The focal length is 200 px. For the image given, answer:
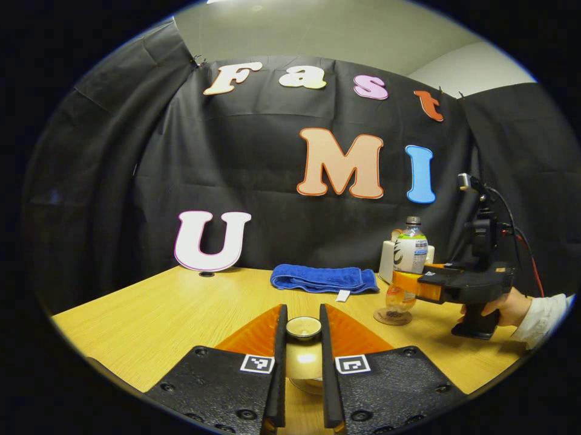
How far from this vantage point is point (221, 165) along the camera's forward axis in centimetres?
79.3

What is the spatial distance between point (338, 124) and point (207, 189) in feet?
2.17

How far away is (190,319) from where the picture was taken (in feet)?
0.93

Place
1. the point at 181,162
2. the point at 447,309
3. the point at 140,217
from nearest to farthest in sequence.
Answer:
the point at 447,309, the point at 140,217, the point at 181,162

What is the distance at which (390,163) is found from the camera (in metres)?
0.74

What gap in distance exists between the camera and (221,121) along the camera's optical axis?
2.603 feet

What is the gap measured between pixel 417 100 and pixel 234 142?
42.19 inches

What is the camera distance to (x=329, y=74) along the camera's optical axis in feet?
2.53

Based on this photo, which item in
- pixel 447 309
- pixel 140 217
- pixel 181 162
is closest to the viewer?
pixel 447 309

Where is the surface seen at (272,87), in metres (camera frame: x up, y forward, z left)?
(0.776, 0.799, 0.113)

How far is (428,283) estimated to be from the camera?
0.19 meters

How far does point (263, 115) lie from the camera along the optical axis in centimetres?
78.1

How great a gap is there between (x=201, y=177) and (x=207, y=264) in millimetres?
425

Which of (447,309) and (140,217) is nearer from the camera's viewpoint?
(447,309)

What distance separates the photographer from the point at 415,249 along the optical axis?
253 mm

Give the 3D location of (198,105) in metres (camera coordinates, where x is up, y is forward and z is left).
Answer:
(0.670, 0.778, 0.497)

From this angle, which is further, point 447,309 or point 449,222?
point 449,222

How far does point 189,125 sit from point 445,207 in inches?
52.04

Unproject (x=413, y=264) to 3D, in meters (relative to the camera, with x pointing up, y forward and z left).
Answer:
(-0.084, 0.253, -0.191)

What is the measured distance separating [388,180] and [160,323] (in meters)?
0.92

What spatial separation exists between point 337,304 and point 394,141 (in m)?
0.81

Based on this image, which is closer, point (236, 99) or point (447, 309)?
point (447, 309)

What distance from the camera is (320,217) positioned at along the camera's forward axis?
2.460 ft
